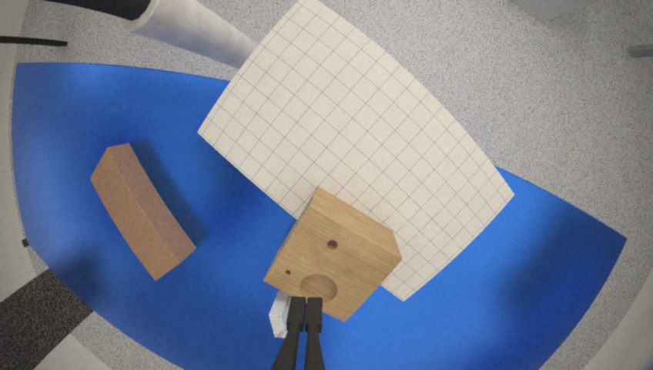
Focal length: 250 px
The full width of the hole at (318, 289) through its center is 3.9 cm.
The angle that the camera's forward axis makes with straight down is 16 deg.
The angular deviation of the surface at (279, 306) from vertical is 0 deg.
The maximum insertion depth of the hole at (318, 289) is 0.7 cm.
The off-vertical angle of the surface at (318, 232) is 90 deg.
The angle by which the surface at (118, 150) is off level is 90 deg.
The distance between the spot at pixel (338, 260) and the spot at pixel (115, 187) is 30.7 cm.
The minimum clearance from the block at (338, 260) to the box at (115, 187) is 12.5 cm.
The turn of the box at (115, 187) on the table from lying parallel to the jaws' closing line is 55 deg.
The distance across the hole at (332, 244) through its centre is 1.0 cm.
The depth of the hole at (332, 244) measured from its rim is 0.7 cm.
